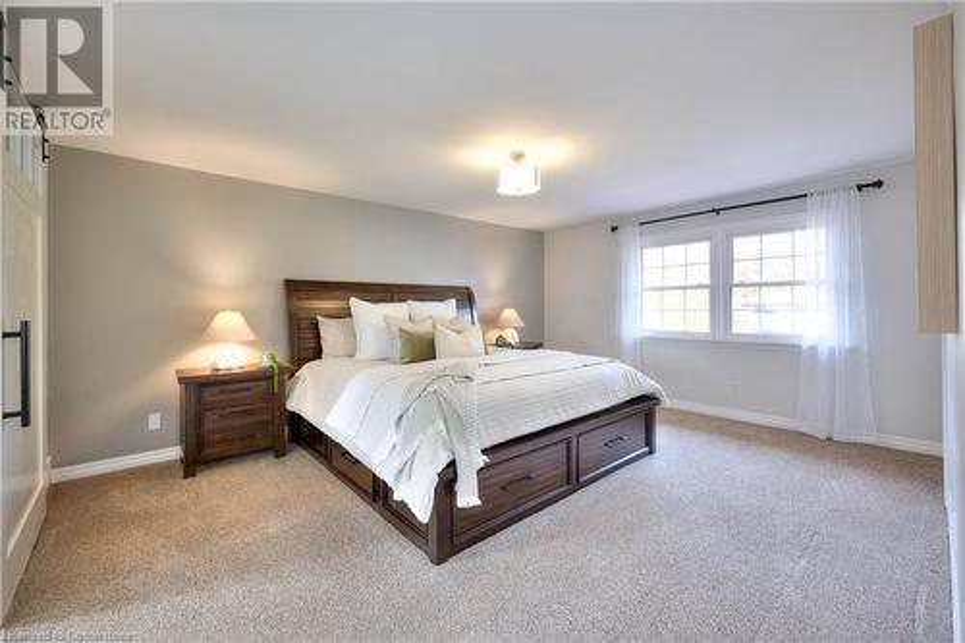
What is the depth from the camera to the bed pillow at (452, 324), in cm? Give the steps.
Edges: (433, 319), (472, 326)
Actual size across the view ≈ 36.2 cm
Size in pixels = √((472 − 433)² + (326 − 319)²) = 40 px
Focal length ≈ 420 px
Distance = focal length × actual size / size in pixels = 420 × 36.2 / 40 = 380.1 cm
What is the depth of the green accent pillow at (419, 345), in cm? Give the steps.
Edges: (399, 345), (435, 345)
Actual size across the view ≈ 28.2 cm
Size in pixels = 435 − 399 = 36 px
Distance = focal length × actual size / size in pixels = 420 × 28.2 / 36 = 329.0 cm
